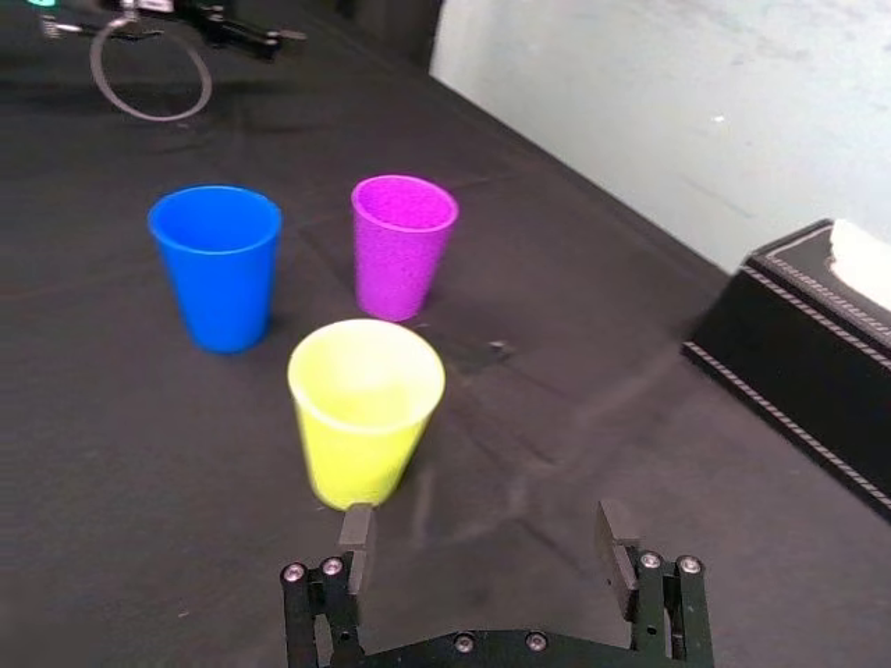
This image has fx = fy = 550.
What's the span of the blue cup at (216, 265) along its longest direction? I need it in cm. 9.3 cm
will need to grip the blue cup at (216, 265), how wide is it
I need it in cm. 5.4 cm
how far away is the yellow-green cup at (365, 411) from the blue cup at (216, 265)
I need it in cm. 10.4 cm
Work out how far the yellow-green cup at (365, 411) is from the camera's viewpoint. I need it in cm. 28.0 cm
